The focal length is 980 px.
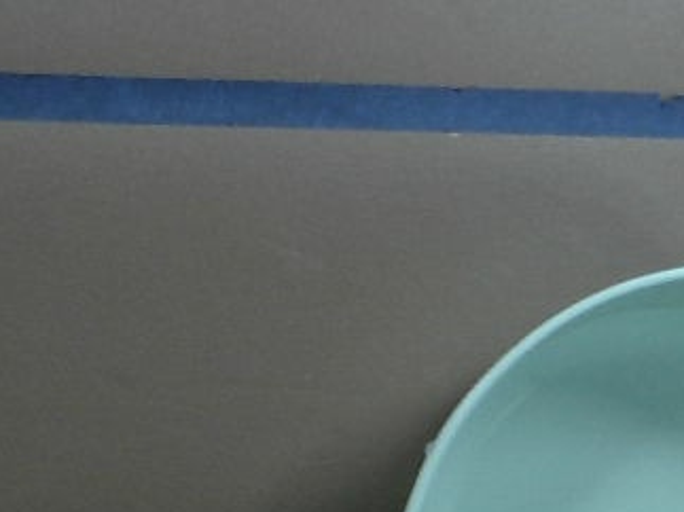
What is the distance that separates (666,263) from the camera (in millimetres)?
208

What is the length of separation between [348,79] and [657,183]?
0.226 ft

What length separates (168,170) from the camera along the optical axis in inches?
7.77

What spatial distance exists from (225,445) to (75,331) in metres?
0.037

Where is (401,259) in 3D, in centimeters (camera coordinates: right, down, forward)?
(1.2, 0.1, 20.2)

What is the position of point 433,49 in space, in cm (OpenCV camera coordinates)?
(1.9, -4.3, 20.4)

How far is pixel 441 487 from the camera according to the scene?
0.613 ft

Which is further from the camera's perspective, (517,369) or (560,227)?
(560,227)

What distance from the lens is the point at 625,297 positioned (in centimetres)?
18.7

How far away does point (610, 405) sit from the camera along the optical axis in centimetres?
19.6

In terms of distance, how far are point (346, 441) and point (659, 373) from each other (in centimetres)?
6.3

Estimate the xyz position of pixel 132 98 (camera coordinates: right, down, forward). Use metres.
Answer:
(-0.042, -0.032, 0.197)

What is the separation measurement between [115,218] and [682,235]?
4.63 inches

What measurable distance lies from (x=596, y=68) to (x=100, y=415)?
0.408ft

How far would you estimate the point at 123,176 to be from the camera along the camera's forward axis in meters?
0.196

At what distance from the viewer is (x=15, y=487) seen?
0.192 m

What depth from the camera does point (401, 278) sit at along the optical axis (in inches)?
7.96

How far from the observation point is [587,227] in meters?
0.207

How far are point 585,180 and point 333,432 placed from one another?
74 mm
